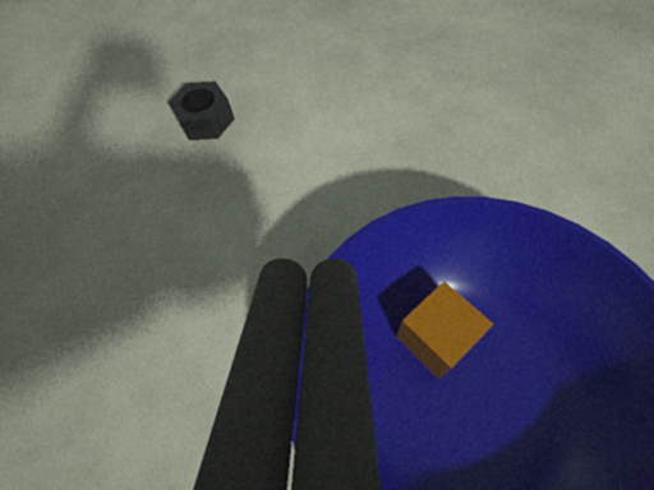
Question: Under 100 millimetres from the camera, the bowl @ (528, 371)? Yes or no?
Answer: No

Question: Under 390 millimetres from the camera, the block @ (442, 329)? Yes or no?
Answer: Yes

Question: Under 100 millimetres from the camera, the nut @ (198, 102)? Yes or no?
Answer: No

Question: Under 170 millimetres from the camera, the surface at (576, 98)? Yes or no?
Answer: No

